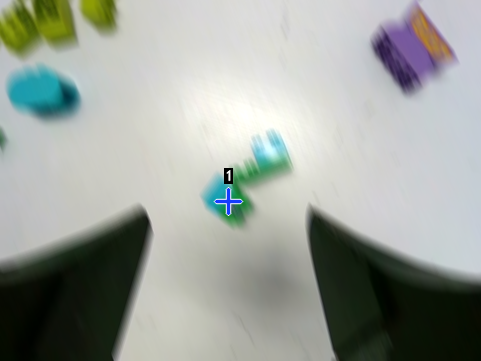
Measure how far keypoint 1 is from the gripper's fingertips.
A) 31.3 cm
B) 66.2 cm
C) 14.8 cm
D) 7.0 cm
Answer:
C
